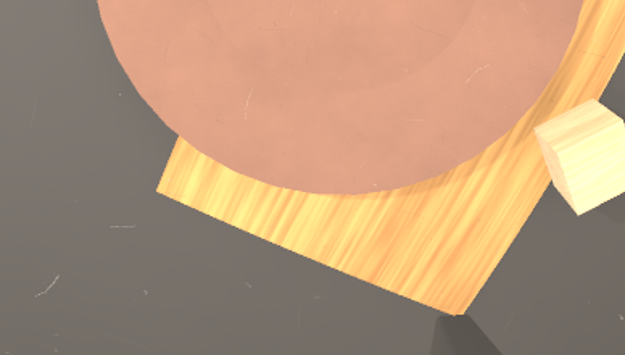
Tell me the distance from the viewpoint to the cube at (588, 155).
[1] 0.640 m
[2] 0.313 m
2
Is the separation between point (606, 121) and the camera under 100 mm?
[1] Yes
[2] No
2
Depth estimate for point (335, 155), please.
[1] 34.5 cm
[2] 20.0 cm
1
